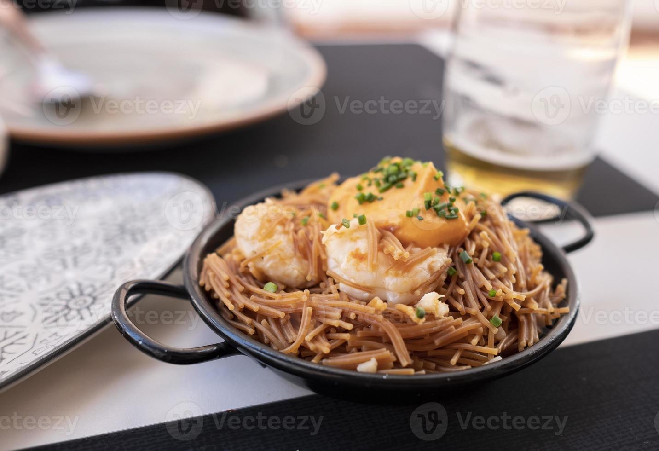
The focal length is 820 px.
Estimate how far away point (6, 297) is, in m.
0.36
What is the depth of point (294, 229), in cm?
34.1
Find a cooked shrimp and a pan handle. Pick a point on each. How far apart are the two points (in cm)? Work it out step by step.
Cooked shrimp: at (382, 266), depth ≈ 31.3 cm
Pan handle: at (149, 341), depth ≈ 29.3 cm
Difference across the image ≈ 8.8 cm
Depth difference = 31.3 − 29.3 = 2.0 cm
Total distance = √(difference across the image² + depth difference²) = √(8.8² + 2.0²) = 9.0 cm
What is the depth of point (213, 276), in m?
0.33
